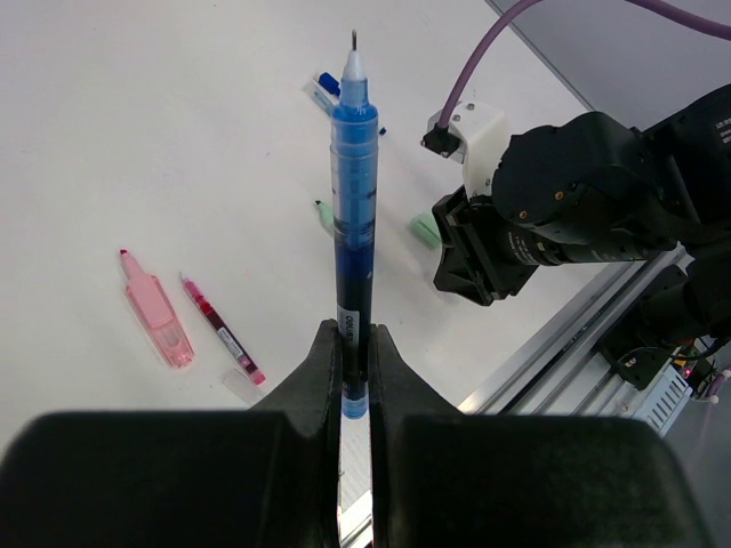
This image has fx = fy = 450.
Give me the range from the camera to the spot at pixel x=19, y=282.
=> approximately 0.359 m
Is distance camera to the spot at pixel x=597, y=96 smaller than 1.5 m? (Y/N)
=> Y
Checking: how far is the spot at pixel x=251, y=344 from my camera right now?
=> approximately 0.395 m
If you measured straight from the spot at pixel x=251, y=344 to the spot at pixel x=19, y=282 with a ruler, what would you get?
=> approximately 0.192 m
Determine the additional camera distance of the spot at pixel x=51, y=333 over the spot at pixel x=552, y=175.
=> approximately 0.118 m
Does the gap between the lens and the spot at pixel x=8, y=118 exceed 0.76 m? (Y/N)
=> N
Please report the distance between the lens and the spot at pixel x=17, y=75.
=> approximately 0.430 m
